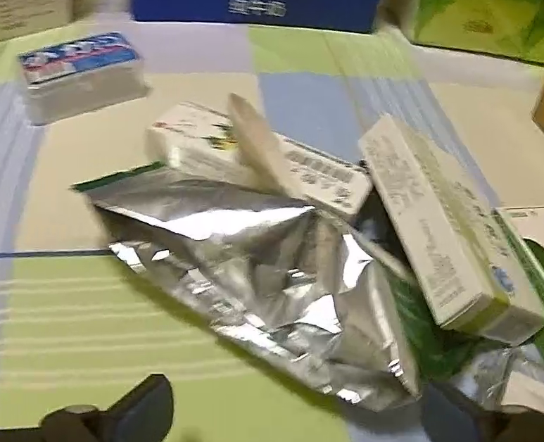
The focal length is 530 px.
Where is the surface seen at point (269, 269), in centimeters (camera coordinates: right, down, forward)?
(-0.1, 2.0, 22.2)

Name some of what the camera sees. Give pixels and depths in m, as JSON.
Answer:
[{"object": "small blue-topped pack", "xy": [78, 75], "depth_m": 0.320}, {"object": "white-and-green medicine box", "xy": [445, 223], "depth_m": 0.228}, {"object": "crumpled silver foil pouch", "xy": [275, 272], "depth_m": 0.222}]

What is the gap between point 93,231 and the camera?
26.8cm

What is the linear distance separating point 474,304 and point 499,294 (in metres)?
0.016

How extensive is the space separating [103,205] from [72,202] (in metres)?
0.075

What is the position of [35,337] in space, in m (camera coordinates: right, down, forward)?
(-0.108, 0.051, 0.218)

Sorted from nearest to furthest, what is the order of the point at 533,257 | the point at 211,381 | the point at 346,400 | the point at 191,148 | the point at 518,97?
the point at 346,400
the point at 211,381
the point at 533,257
the point at 191,148
the point at 518,97

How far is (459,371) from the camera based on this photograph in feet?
0.720

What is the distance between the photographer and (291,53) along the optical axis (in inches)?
16.99

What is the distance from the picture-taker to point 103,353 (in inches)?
8.56

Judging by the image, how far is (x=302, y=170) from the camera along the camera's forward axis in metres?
0.279

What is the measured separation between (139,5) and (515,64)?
0.383 meters

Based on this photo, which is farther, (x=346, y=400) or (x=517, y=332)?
(x=517, y=332)

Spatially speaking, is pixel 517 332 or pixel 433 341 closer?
pixel 433 341

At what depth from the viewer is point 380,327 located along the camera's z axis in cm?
19.8

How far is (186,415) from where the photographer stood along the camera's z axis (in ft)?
0.663

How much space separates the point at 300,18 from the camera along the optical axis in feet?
1.530

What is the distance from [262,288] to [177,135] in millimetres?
112
